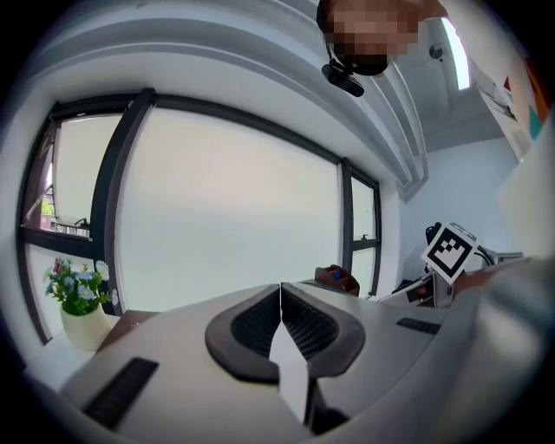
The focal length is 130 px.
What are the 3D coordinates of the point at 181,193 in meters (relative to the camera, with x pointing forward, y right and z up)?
(0.559, -0.487, 0.136)

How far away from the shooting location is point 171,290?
1.641 ft

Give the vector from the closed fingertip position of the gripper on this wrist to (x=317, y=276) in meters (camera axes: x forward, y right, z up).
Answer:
(0.380, 0.146, -0.168)

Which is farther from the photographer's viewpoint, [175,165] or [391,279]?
[391,279]

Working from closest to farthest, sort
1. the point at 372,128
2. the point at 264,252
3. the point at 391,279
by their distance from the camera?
the point at 264,252 → the point at 372,128 → the point at 391,279

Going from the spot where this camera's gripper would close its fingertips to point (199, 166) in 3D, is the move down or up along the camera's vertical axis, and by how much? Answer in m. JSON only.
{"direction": "up", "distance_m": 0.347}

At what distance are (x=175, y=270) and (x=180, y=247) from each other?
0.400 ft

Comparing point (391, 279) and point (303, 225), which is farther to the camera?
point (391, 279)

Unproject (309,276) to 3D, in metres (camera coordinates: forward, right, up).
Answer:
(0.968, 0.235, -0.435)

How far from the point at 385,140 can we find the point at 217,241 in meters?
1.829

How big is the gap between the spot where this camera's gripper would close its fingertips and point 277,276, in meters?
0.781

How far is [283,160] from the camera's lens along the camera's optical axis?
0.892 metres

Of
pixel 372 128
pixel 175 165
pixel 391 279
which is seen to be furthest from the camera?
pixel 391 279

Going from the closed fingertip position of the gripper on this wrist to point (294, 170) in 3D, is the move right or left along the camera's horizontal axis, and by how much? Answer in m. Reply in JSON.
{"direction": "right", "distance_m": 0.106}

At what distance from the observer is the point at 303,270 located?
938 millimetres

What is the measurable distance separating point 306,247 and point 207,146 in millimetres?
936

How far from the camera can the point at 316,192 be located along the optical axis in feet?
3.436

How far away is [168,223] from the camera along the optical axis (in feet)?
1.714

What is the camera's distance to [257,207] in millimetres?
776

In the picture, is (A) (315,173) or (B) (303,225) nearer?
(B) (303,225)

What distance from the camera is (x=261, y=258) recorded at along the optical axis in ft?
2.530

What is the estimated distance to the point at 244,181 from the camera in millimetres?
740

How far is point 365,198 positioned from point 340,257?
0.886m

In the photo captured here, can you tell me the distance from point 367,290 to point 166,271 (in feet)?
7.237

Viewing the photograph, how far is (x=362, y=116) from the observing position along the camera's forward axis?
84.5 centimetres

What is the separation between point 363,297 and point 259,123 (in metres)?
2.248

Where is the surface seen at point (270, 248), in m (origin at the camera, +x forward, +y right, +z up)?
(0.805, -0.057, -0.173)
